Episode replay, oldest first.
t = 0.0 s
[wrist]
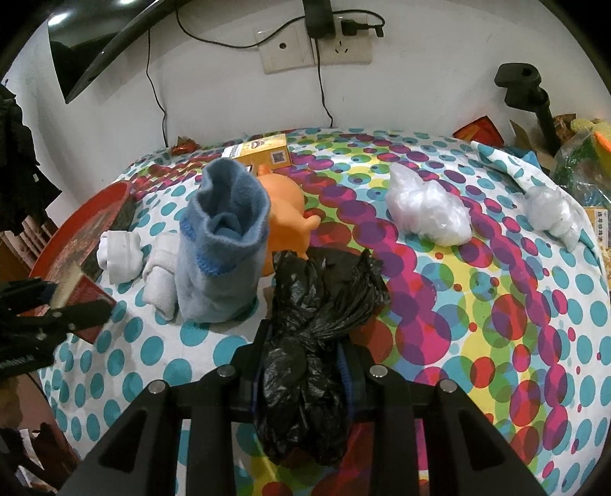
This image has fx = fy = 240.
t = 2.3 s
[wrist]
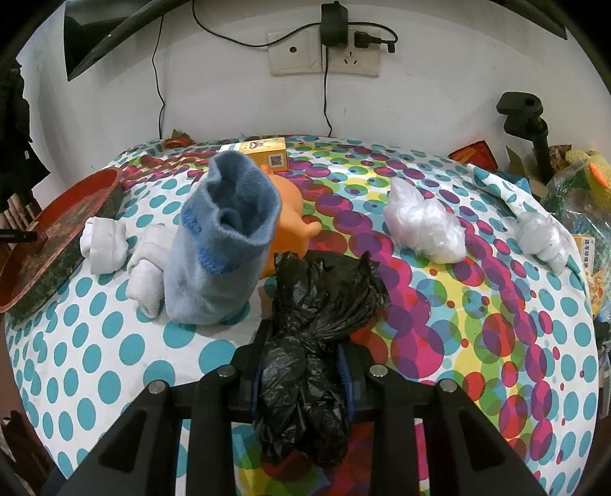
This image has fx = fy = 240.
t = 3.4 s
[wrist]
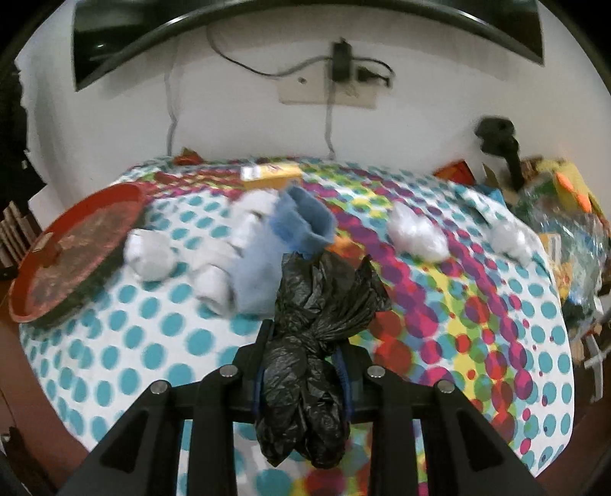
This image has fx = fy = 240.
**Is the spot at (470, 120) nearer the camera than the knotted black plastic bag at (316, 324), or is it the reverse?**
the knotted black plastic bag at (316, 324)

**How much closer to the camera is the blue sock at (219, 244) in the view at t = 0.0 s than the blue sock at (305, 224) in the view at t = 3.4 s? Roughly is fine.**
2 in

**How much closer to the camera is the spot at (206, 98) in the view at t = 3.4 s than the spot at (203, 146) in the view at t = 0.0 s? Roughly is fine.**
3 in

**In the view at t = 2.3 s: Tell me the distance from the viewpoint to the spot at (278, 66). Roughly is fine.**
~11 in

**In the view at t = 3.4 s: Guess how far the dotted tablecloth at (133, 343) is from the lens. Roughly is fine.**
~6 in

